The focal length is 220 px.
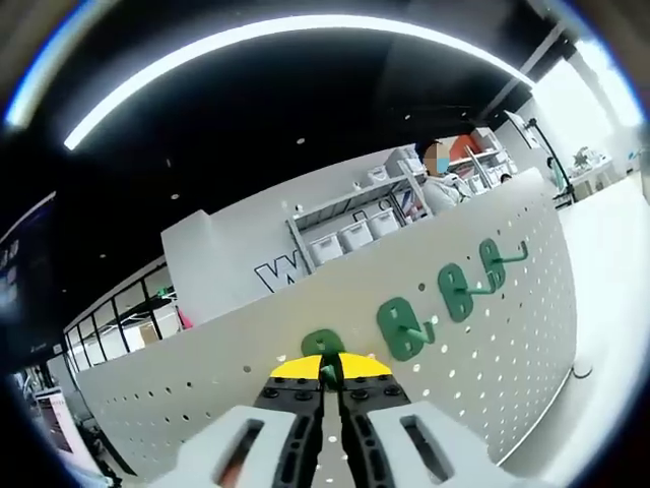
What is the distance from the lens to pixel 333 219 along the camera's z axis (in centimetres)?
277.7

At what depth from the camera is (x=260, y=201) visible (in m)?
2.764

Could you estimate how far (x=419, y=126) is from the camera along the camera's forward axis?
2.746m

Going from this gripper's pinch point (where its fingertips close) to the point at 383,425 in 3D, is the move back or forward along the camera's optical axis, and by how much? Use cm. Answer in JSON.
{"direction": "back", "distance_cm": 7.9}

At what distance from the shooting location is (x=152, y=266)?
9.134 feet

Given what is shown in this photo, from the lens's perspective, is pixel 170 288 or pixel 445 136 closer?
pixel 170 288

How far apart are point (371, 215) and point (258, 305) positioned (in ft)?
9.562

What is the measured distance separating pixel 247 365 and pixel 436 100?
3.531m

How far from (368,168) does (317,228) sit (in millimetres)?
1234

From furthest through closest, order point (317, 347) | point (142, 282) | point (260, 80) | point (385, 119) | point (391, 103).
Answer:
point (142, 282) > point (385, 119) > point (391, 103) > point (260, 80) > point (317, 347)

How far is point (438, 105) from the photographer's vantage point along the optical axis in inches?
92.33

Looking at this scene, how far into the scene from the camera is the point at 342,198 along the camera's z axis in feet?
7.601

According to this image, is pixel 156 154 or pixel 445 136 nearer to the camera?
pixel 156 154

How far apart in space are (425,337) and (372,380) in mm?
75

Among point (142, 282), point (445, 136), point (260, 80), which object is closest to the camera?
point (260, 80)

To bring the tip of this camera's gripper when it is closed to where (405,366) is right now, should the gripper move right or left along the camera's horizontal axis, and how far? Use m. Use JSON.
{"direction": "right", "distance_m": 0.056}

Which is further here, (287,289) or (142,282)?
(142,282)

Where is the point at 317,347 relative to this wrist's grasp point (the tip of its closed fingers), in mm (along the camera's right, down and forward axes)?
(-3, 7, -2)

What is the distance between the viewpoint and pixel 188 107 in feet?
3.976

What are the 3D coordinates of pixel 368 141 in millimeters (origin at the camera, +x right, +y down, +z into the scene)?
(591, -1579, 2726)

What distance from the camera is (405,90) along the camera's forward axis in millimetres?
1975

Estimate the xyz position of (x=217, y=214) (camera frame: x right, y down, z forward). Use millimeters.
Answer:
(-1503, -540, 2672)

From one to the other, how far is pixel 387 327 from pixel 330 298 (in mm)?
42

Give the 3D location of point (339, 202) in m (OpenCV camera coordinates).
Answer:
(0.147, -0.562, 2.363)

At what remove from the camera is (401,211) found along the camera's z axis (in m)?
2.880

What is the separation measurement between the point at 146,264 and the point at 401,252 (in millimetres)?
4127

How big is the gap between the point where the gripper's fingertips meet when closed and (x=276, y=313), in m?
0.031
